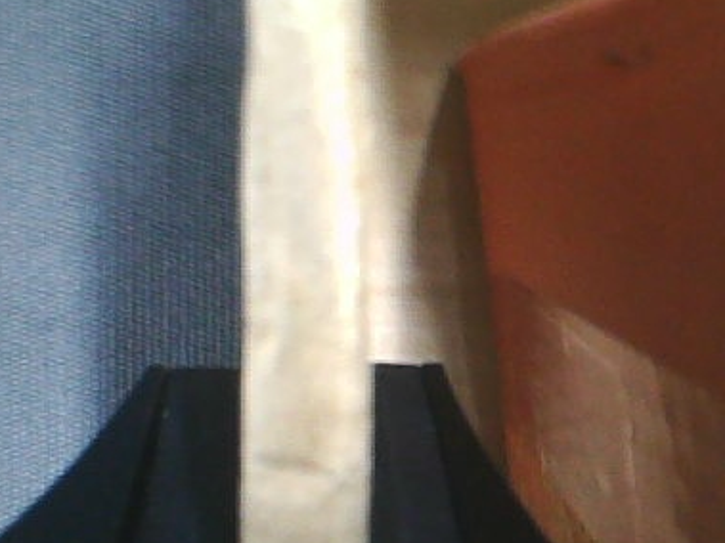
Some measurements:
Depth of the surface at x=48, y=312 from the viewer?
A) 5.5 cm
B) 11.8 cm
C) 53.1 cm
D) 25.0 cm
D)
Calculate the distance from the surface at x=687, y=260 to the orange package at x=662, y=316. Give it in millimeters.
12 mm
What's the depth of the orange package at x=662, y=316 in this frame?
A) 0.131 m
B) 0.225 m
A)
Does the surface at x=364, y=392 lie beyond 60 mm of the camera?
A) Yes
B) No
A)
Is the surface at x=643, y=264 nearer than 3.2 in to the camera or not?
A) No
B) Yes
A)
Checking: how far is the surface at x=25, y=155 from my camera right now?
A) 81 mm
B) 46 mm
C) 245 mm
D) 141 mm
C)
